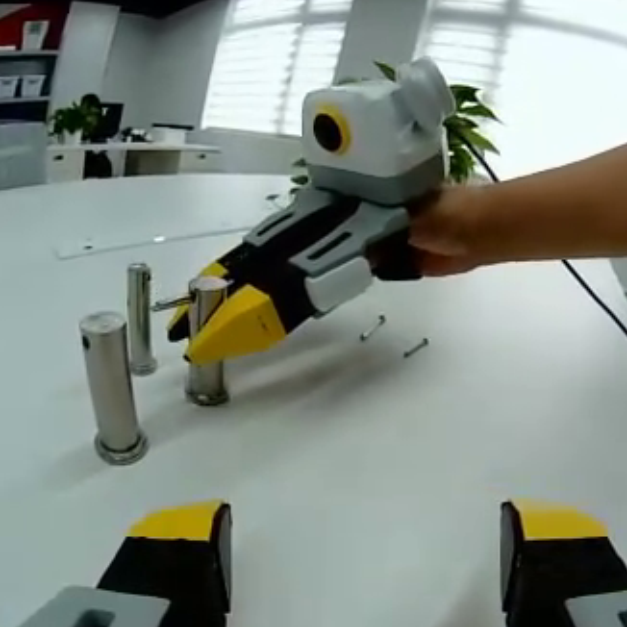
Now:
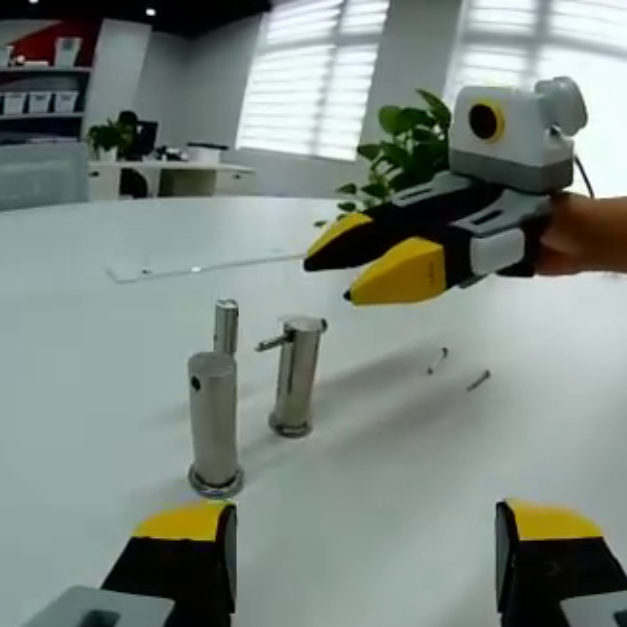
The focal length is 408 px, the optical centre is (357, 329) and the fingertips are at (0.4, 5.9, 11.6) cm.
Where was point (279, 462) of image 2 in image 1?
[195, 431]
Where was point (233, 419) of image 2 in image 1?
[128, 380]
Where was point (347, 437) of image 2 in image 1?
[270, 406]
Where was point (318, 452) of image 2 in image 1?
[239, 422]
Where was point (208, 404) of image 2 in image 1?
[103, 365]
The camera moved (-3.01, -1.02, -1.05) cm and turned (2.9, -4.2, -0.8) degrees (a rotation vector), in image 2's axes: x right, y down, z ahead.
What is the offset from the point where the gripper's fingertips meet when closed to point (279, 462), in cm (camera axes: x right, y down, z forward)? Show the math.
In image 1: (195, 431)
Lens distortion: too large to triangulate
Depth ≈ 19.9 cm
Right of the camera ≈ -4.0 cm
Down from the camera ≈ 6.9 cm
From the fingertips = (right, down, depth) - fingertips = (-4.0, 6.9, 19.9) - (0.4, 5.9, 11.6) = (-4.4, 1.0, 8.3) cm
Would closing now pinch that exact spot? no
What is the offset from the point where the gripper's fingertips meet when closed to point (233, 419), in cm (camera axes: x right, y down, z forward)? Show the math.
In image 1: (128, 380)
Lens distortion: too large to triangulate
Depth ≈ 16.3 cm
Right of the camera ≈ -5.3 cm
Down from the camera ≈ 3.8 cm
From the fingertips = (right, down, depth) - fingertips = (-5.3, 3.8, 16.3) - (0.4, 5.9, 11.6) = (-5.7, -2.1, 4.7) cm
Would closing now pinch that exact spot? no
